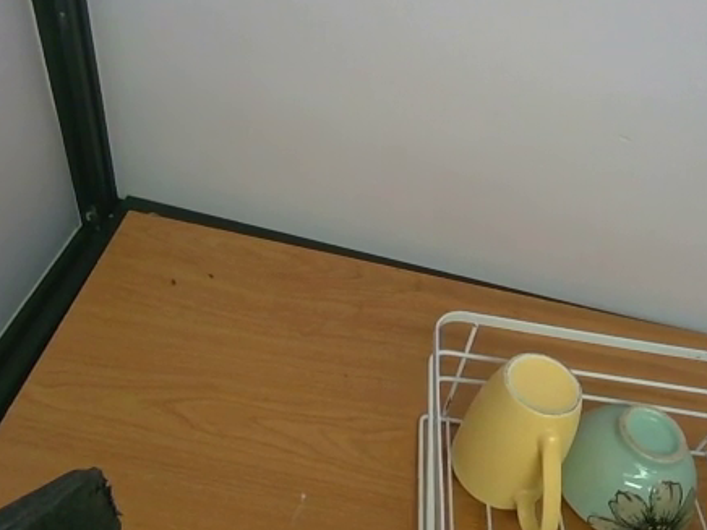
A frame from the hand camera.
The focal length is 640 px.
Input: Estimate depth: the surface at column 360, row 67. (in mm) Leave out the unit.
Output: 522
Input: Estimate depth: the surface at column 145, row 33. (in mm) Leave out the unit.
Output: 540
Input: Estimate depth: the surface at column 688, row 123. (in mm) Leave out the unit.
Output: 497
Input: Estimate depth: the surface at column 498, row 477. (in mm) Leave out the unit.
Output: 445
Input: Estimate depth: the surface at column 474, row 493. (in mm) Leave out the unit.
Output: 469
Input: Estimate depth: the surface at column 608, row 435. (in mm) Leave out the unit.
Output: 469
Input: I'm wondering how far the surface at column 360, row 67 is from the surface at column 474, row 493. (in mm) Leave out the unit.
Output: 348
